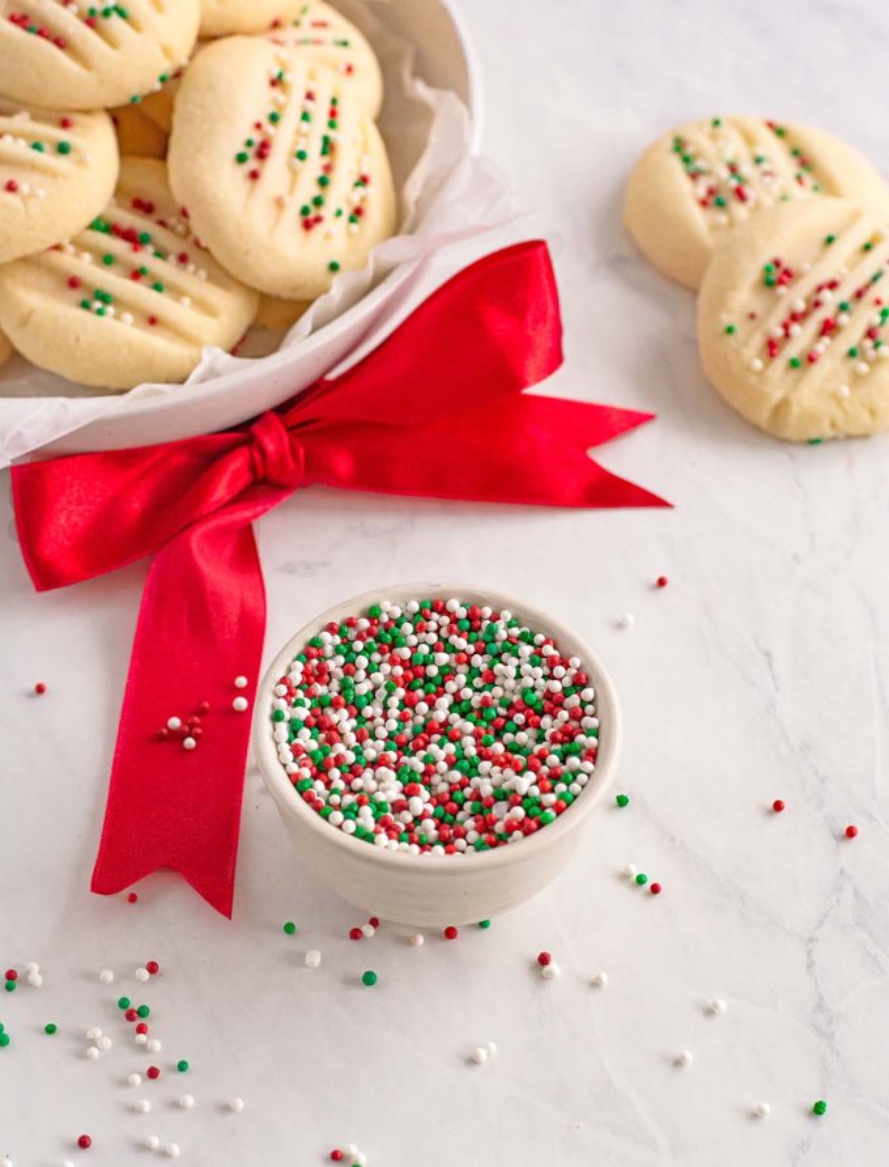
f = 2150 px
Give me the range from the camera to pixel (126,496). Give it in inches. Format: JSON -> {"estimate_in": 16.6}
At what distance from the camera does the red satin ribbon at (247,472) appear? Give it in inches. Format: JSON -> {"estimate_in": 16.8}
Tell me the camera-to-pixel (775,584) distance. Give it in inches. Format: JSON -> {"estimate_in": 16.7}
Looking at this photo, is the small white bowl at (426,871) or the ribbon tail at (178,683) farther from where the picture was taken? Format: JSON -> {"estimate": "ribbon tail"}
